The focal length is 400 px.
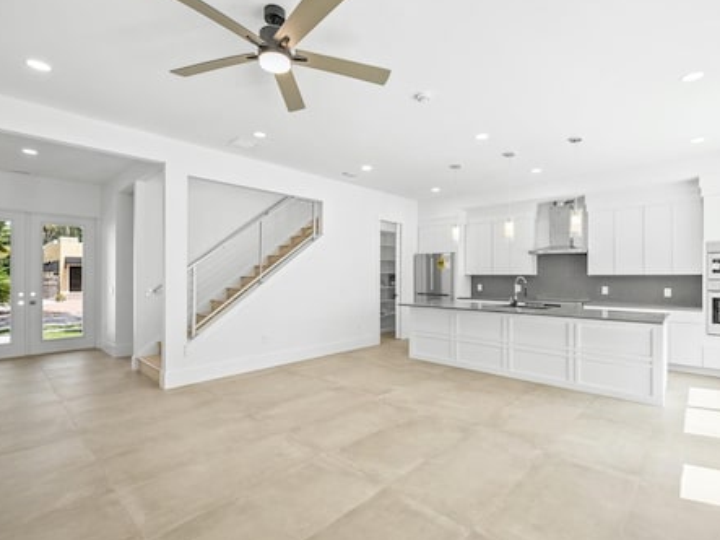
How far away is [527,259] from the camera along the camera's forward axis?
287 inches

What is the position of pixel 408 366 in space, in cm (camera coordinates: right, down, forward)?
(74, 144, 589)

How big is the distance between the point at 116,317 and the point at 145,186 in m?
2.43

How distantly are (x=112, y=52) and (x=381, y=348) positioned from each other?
5760 mm

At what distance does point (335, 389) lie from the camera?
4783 millimetres

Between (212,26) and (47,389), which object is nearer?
(212,26)

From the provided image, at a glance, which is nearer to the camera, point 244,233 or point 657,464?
point 657,464

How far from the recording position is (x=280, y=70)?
8.36ft

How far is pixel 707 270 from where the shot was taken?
5.16m

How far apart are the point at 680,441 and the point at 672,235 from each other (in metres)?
3.69

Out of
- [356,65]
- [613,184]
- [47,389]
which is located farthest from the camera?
[613,184]

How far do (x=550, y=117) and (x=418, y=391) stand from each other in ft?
10.9

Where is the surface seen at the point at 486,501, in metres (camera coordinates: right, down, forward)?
(0.77, 1.41, 2.37)

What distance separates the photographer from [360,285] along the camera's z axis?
24.6 ft

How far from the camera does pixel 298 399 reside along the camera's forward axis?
4.44 meters

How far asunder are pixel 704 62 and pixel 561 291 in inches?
185

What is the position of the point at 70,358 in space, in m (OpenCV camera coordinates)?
(-4.76, 1.47, 6.82)

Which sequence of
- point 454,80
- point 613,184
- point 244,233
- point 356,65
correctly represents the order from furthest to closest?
point 244,233 > point 613,184 > point 454,80 > point 356,65

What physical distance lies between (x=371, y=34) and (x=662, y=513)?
3.47 m

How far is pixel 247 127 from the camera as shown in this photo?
4.59m

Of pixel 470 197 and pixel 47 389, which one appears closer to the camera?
pixel 47 389

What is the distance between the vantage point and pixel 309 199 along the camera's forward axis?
6675mm

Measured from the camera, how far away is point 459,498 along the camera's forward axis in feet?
7.92
